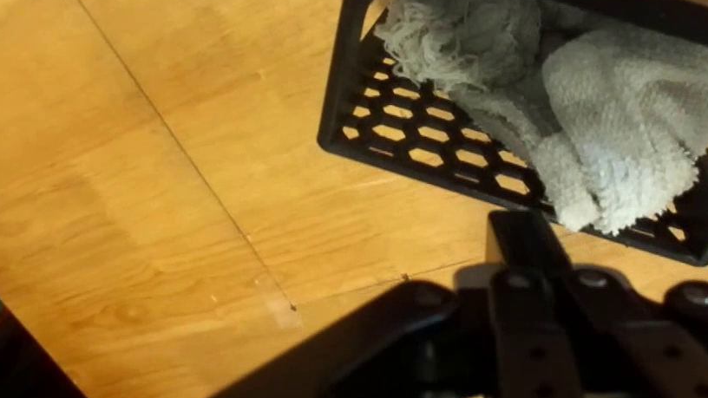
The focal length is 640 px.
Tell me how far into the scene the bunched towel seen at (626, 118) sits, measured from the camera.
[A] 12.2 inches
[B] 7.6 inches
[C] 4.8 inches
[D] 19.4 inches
[B] 7.6 inches
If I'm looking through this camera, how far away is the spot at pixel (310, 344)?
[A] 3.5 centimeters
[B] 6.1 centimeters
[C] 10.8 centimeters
[C] 10.8 centimeters
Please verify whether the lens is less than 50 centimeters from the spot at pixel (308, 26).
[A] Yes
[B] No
[A] Yes
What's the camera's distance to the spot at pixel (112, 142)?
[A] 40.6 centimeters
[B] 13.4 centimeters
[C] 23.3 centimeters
[A] 40.6 centimeters
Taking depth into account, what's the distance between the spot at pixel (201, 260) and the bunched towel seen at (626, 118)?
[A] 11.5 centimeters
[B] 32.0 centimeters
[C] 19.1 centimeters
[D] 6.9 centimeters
[B] 32.0 centimeters
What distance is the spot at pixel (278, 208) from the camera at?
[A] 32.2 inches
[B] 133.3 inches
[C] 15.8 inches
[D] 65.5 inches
[C] 15.8 inches
